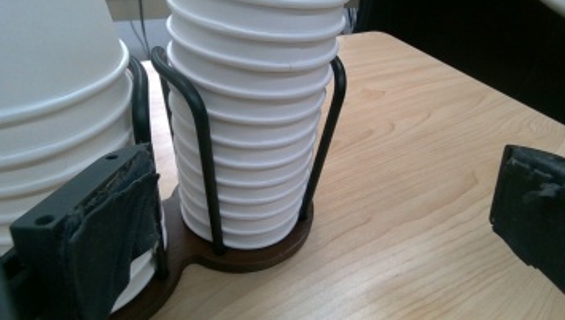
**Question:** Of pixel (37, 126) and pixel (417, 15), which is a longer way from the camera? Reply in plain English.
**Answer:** Between pixel (37, 126) and pixel (417, 15), the greater distance from the camera belongs to pixel (417, 15).

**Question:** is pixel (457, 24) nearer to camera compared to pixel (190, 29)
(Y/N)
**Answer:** N

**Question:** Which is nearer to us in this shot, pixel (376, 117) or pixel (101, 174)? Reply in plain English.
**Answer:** Out of pixel (376, 117) and pixel (101, 174), closest to the camera is pixel (101, 174).

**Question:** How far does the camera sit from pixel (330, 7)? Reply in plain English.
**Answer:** Relative to the camera, pixel (330, 7) sits at a depth of 144 millimetres.

